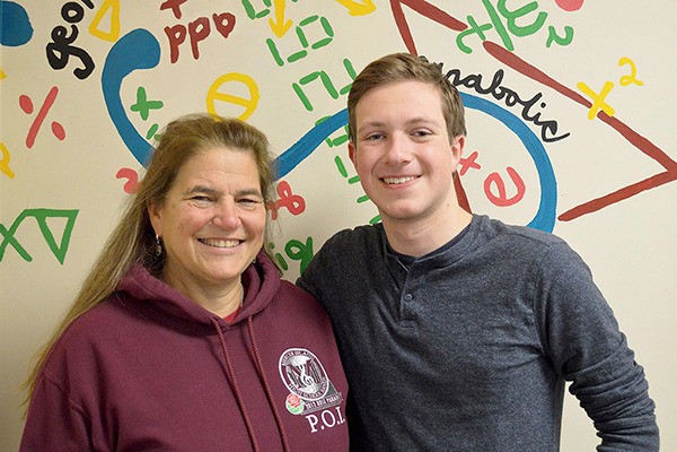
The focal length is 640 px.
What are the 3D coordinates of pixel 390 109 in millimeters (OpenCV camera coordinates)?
(97, -217, 1184)

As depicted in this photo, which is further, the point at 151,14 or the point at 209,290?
the point at 151,14

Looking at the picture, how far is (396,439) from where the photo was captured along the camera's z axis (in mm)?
1203

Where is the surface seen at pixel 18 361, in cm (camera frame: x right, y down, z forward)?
(-81, 34, 162)

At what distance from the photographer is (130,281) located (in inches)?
46.6

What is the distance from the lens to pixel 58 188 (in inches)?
63.1

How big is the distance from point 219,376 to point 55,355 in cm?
28

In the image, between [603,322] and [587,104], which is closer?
[603,322]

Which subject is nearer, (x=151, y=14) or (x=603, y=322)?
(x=603, y=322)

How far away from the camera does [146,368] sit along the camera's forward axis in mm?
1110

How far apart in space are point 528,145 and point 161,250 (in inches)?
32.0

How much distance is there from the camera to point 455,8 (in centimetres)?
141

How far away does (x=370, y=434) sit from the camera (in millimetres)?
1259

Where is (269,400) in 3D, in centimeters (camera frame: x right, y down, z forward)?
(-13, 32, 117)

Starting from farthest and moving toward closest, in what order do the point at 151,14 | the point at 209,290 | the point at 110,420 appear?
the point at 151,14 → the point at 209,290 → the point at 110,420

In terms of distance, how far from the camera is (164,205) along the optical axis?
123 cm

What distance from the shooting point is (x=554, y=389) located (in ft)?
3.96

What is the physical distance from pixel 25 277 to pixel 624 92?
1.49 meters

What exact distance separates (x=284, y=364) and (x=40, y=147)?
34.6 inches

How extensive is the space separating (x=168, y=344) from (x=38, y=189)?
71 centimetres

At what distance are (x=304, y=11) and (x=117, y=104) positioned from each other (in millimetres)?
510

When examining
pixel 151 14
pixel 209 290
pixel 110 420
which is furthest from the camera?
pixel 151 14

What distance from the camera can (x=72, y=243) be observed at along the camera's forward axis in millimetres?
1608
